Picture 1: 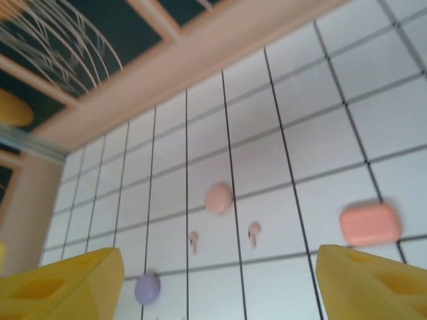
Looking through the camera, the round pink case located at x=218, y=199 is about 43.6cm away.
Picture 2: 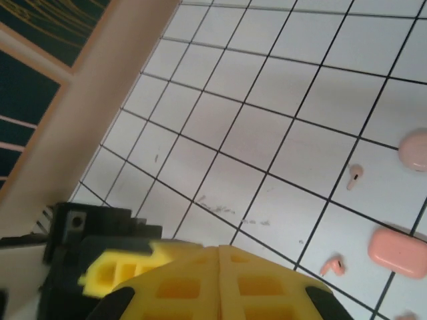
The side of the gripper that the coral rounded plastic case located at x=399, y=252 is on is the right.
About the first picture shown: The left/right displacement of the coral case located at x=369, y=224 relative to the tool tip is 17.5cm to the right.
